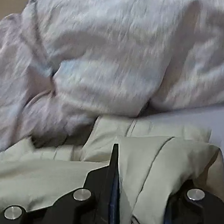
If you measured from the camera, would point (195, 86) or point (33, 48) be closer?
Answer:
Point (195, 86)
What distance is there between point (3, 111) and point (27, 57)? No need to be exact.
Answer:
Around 156 millimetres
Find the depth of point (3, 111). No need to be exact.
Answer:
Around 562 millimetres
What depth would a depth sensor at the camera report for point (197, 65)? No need to be exact.
Answer:
Around 425 millimetres
What depth would a depth sensor at the camera report for point (172, 118)? No need to be exact.
Answer:
Around 473 millimetres
How far into the scene is point (27, 57), counting from the camera? No need to be exact.
Answer:
Around 530 millimetres
Next, the distance between point (199, 18) and point (33, 48). No need to be exact.
Answer:
Around 393 millimetres
